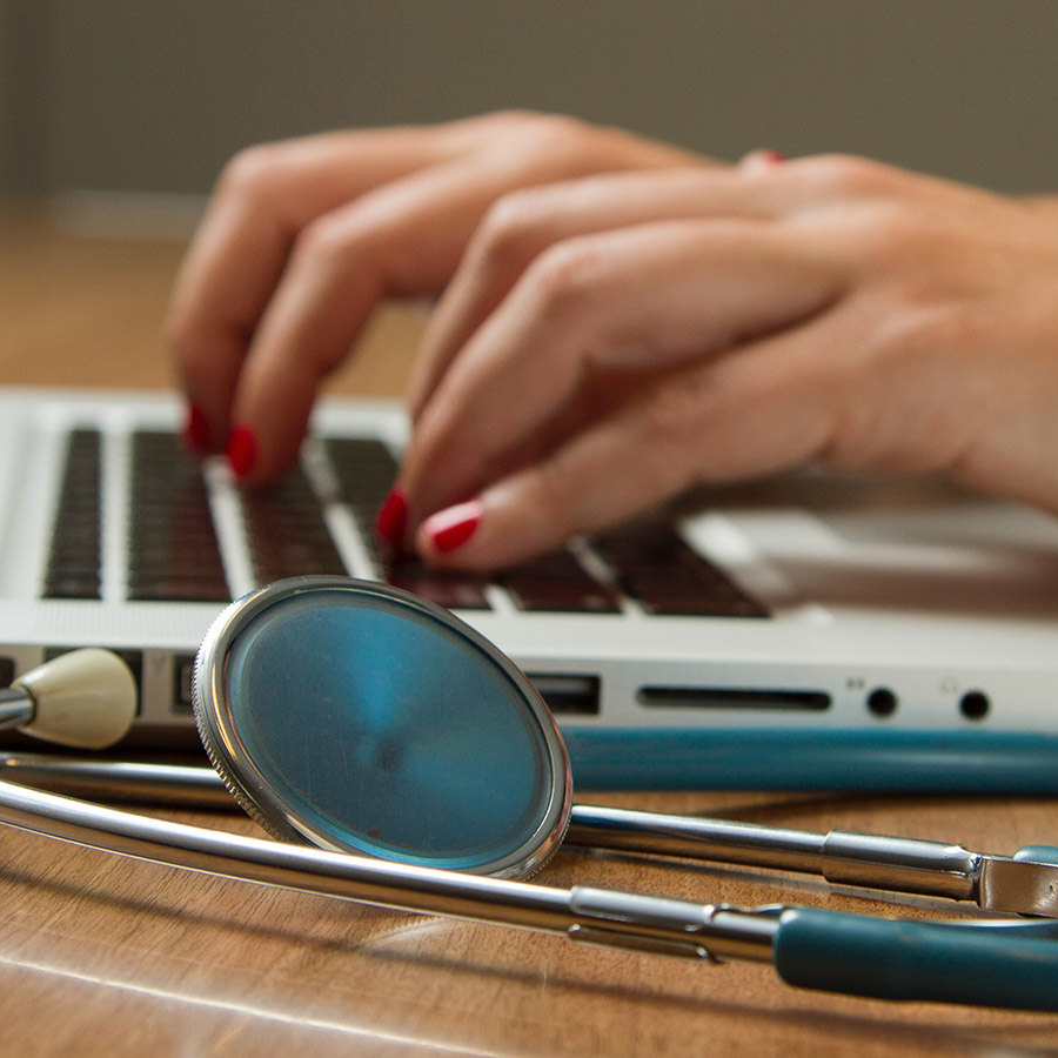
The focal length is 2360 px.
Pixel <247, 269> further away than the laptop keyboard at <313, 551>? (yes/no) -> Yes
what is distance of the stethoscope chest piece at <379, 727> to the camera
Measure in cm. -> About 27 centimetres from the camera.
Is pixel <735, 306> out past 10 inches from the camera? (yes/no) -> Yes
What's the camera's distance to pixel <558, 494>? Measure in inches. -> Around 15 inches.
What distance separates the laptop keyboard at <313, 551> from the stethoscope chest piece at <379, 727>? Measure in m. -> It comes to 0.13 metres.
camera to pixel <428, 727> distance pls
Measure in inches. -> 11 inches.
